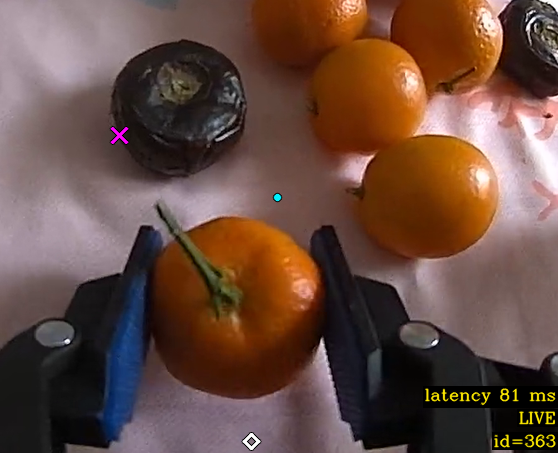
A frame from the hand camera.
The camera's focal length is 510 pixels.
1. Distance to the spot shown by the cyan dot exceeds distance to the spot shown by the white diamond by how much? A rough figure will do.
About 25 mm
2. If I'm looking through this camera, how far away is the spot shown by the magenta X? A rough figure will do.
About 136 mm
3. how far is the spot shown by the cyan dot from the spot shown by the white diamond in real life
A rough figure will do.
About 70 mm
